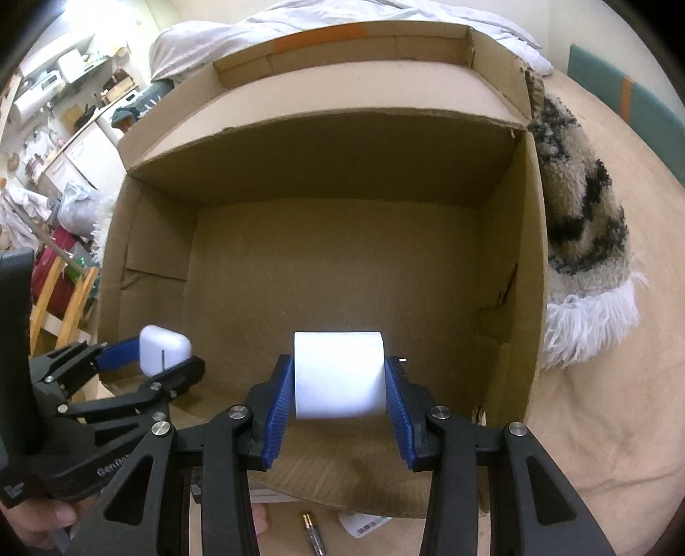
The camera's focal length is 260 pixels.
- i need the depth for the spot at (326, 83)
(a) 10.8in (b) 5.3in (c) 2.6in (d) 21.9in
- (b)
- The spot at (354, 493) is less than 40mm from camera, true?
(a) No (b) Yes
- (a)
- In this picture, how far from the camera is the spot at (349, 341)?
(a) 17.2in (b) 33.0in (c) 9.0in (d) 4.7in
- (d)
